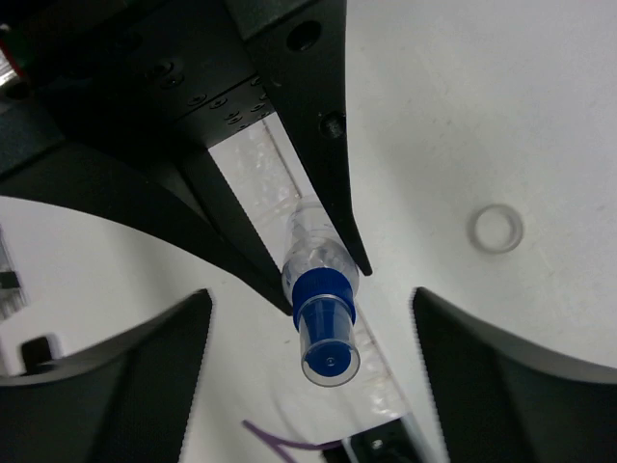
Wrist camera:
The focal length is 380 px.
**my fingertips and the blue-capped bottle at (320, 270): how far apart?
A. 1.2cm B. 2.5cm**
A.

